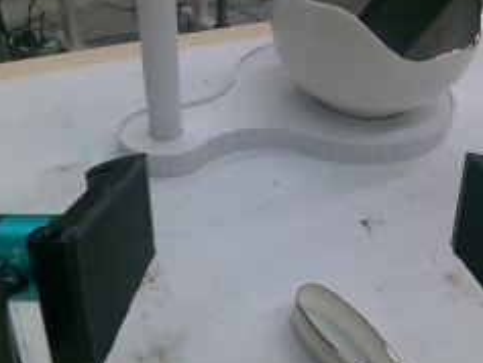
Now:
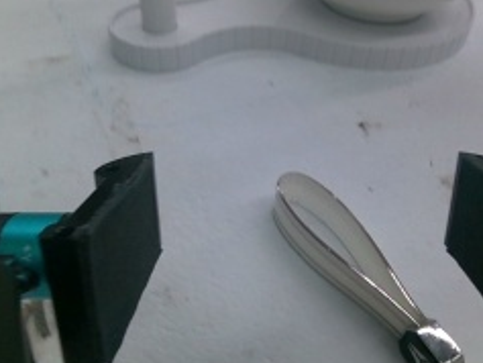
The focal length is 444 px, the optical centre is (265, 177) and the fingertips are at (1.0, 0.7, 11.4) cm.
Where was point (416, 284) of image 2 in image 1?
out of view
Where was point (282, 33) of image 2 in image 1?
[281, 133]
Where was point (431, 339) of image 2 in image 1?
out of view
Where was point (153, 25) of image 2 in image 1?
[161, 131]
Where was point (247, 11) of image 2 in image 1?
[247, 112]
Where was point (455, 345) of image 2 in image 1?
out of view
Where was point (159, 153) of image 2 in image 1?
[176, 263]
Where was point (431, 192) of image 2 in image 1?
[437, 290]
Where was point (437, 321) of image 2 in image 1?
out of view
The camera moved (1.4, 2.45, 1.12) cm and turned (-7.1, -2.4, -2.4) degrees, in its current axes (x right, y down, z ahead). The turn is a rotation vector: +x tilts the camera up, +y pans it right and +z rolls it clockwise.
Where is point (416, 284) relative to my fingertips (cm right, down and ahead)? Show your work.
Match in image 1: out of view, so can't triangulate
Depth ≈ 16.8 cm
Right of the camera = (x - centre x) · depth / focal length = (416 - 265) · 16.8 / 444 = 5.7 cm
Down from the camera = (y - centre y) · depth / focal length = (284 - 177) · 16.8 / 444 = 4.0 cm
From the fingertips = (right, down, depth) - fingertips = (5.7, 4.0, 16.8) - (1.0, 0.7, 11.4) = (4.7, 3.3, 5.4) cm
Between the fingers? no
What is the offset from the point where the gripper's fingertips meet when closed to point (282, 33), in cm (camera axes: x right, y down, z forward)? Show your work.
Match in image 1: (281, 133)
Lens distortion: small
Corrected for the turn = (281, 133) rotated by (7.1, 2.4, 2.4) degrees = (303, 77)
Shift in y = 77 - 33 = 44 px
Pixels from centre = 77 - 177 = -100 px
Depth = (focal length · move down - pixels from centre · move ahead) / shift = (444 · 2.45 - (-100) · 1.12) / 44 = (1087.8 - (-112)) / 44 = 1199.8 / 44 = 27.3 cm
Right of the camera = (x - centre x) · depth / focal length = (282 - 265) · 27.3 / 444 = 1.0 cm
Down from the camera = (y - centre y) · depth / focal length = (33 - 177) · 27.3 / 444 = -8.9 cm
From the fingertips = (right, down, depth) - fingertips = (1.0, -8.9, 27.3) - (1.0, 0.7, 11.4) = (0.0, -9.6, 15.9) cm
Between the fingers? no
